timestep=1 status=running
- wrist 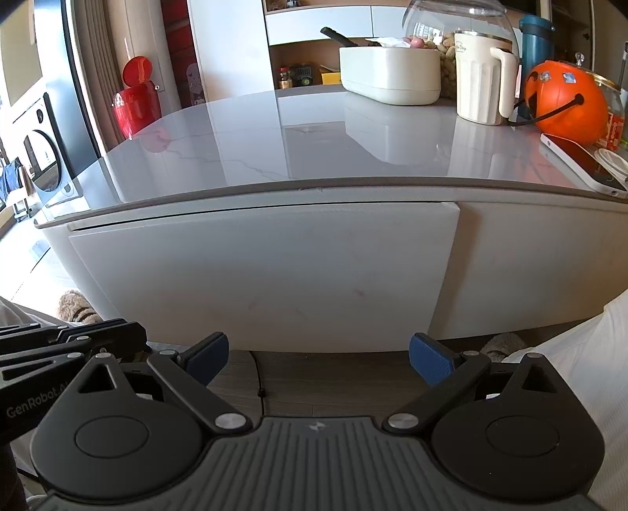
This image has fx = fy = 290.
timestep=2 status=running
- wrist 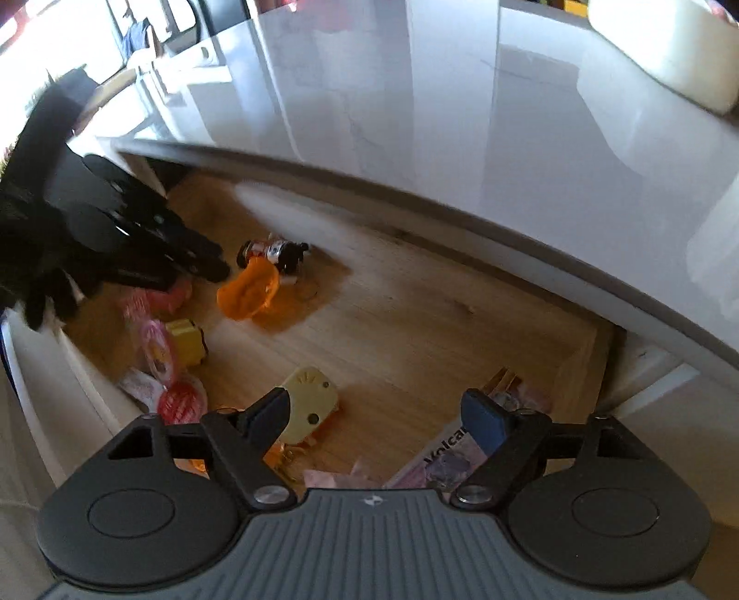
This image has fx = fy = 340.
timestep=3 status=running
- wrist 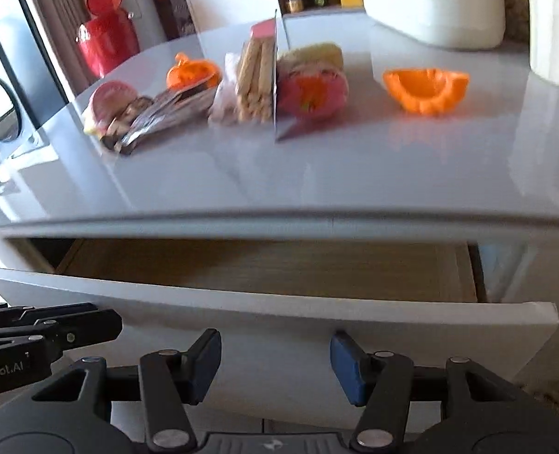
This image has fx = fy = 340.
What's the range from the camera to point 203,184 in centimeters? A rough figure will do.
Approx. 22 centimetres.
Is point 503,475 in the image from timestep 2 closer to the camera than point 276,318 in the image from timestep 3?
Yes.
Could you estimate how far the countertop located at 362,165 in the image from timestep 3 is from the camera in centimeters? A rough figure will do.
Approx. 20 centimetres.
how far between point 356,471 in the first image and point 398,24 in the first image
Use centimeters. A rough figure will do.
Approx. 163 centimetres.
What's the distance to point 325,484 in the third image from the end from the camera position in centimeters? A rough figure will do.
Approx. 4 centimetres.
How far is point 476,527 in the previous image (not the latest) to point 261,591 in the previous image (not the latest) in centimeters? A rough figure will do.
Approx. 4 centimetres.
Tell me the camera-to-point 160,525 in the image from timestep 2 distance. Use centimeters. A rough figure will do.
Approx. 4 centimetres.
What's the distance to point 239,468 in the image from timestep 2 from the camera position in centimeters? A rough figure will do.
Approx. 6 centimetres.
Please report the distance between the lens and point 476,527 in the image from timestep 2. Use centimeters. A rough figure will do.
Approx. 5 centimetres.
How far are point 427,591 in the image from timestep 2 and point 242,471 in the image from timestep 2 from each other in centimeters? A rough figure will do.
Approx. 5 centimetres.
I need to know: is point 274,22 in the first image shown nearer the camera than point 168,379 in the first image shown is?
No.
